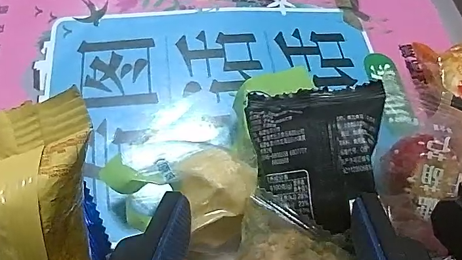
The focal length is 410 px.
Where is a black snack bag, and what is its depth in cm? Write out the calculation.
Pixel: (314, 138)
Endpoints: (258, 166), (371, 155)
Apparent size = sqrt((371 - 258)**2 + (166 - 155)**2) = 114 px
Physical size ~ 3.9 cm
Depth = focal length * physical size / apparent size = 410 * 3.9 / 114 = 14.0 cm
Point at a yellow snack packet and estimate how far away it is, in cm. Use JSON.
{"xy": [21, 156], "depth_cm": 7.4}
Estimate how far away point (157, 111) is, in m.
0.169
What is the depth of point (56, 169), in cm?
7.4
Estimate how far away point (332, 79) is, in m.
0.198
